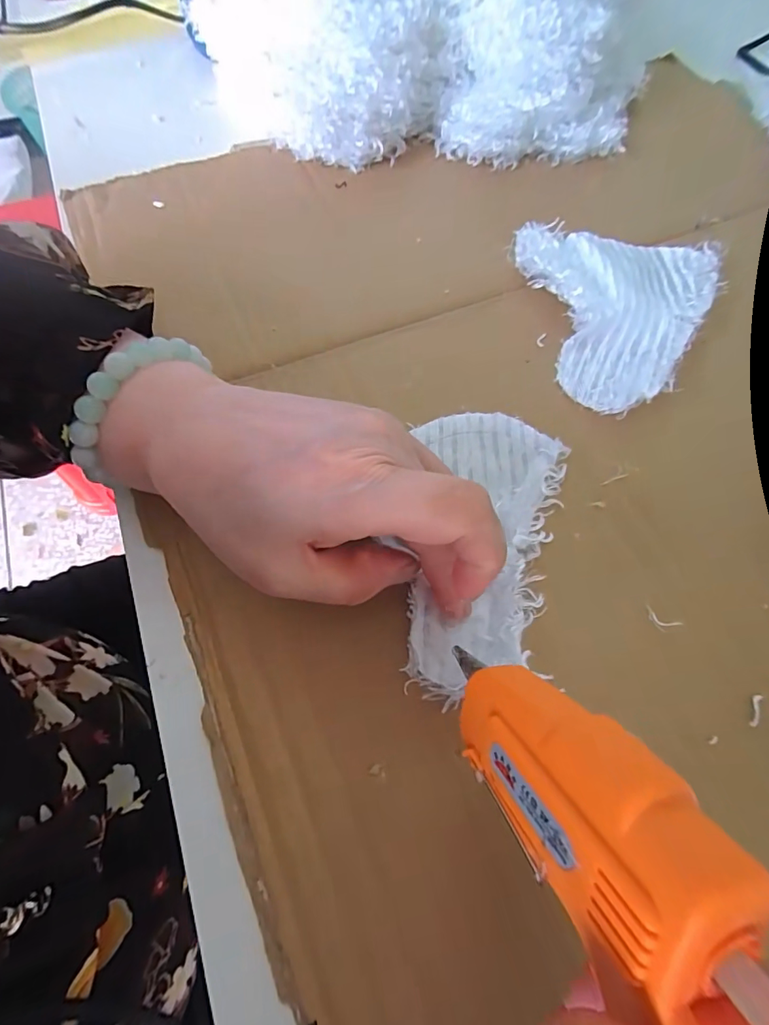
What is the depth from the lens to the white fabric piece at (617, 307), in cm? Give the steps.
Edge pixels: (513, 260), (721, 260)
Physical size across the line of sight ≈ 11.9 cm
Apparent size = 721 - 513 = 208 px
Focal length ≈ 460 px
Depth = focal length × physical size / apparent size = 460 × 11.9 / 208 = 26.3 cm
